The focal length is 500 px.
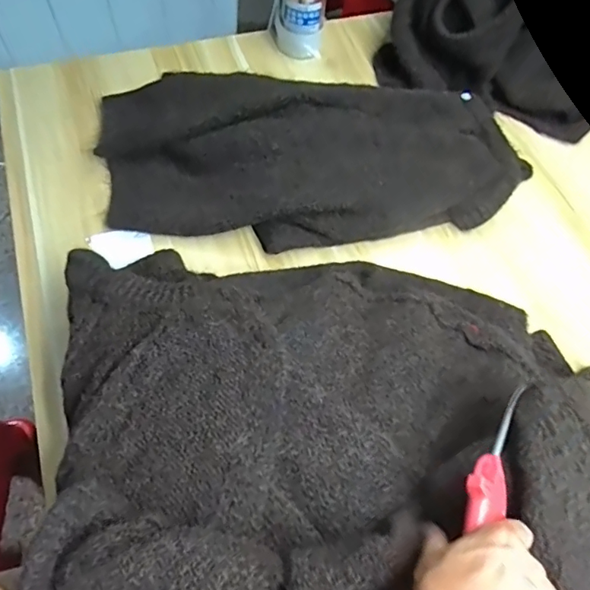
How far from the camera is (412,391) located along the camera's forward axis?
489 millimetres

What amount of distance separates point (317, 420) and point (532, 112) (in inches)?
27.92

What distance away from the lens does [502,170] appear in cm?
72.1

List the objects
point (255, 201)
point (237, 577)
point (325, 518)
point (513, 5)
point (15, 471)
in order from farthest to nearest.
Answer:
1. point (15, 471)
2. point (513, 5)
3. point (255, 201)
4. point (325, 518)
5. point (237, 577)

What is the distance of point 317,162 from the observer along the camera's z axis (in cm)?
68.2

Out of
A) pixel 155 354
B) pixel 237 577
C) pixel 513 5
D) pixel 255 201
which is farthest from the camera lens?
pixel 513 5

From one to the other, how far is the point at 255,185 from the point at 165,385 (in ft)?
1.094

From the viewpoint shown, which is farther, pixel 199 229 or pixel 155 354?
pixel 199 229

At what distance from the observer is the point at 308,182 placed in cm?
66.8

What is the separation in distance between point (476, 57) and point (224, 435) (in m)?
0.727

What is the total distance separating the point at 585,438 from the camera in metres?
0.388

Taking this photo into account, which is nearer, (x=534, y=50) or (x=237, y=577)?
(x=237, y=577)

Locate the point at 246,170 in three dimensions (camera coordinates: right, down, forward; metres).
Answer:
(-0.066, -0.170, 0.681)

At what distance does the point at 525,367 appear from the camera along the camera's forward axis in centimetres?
54.8

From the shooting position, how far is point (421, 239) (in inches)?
28.99

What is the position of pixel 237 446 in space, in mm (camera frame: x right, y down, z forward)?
(-47, 124, 408)

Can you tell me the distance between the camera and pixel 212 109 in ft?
2.294

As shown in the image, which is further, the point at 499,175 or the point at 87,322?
the point at 499,175

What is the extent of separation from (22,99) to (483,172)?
717mm

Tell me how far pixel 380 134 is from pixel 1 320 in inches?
45.13

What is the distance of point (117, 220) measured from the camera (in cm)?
69.0

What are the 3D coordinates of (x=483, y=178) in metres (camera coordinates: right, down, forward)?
(0.271, -0.167, 0.715)

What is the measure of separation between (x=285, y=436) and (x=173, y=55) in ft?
2.410
